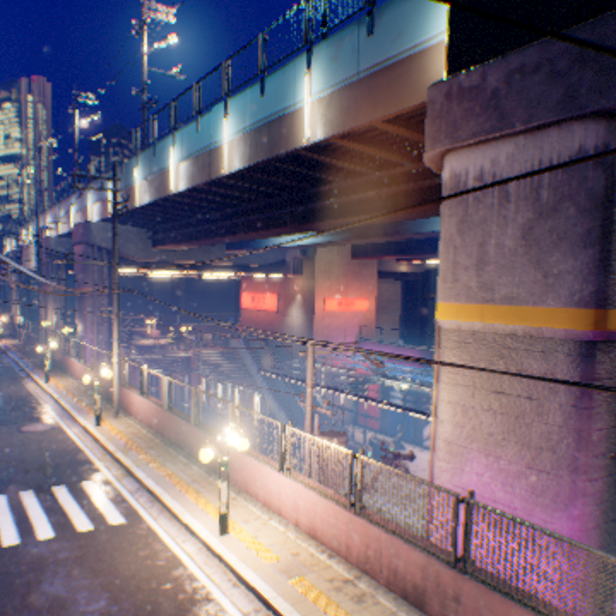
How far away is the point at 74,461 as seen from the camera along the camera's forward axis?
16.5 m

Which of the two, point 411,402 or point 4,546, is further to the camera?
point 411,402

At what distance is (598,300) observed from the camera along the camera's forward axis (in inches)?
331

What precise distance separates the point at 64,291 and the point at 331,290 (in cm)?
2311

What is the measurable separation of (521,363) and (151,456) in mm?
11763

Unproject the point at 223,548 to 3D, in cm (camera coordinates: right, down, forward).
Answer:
(-174, 494, 1081)

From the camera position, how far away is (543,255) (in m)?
9.02

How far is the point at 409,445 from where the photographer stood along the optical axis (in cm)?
4032

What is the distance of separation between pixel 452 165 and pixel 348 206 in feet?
30.3

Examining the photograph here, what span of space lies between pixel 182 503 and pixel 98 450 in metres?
6.05

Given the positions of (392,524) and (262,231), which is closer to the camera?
(392,524)

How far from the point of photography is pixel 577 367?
28.2 ft

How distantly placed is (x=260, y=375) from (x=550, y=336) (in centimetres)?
3448

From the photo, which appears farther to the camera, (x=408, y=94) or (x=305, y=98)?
(x=305, y=98)

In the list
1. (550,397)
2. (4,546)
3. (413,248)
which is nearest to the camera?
(550,397)

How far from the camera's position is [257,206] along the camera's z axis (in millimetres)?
24174

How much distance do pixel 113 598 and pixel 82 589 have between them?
0.68m

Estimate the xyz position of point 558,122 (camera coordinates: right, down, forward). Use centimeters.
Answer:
(382, -281, 883)

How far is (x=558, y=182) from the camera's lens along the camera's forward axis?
348 inches

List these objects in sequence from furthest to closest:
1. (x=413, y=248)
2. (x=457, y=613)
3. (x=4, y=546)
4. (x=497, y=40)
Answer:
(x=413, y=248) → (x=4, y=546) → (x=497, y=40) → (x=457, y=613)

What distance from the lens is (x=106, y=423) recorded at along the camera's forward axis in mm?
20445

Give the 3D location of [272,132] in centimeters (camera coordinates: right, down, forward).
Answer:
(-112, -533, 1720)

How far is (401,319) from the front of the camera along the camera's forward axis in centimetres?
7073
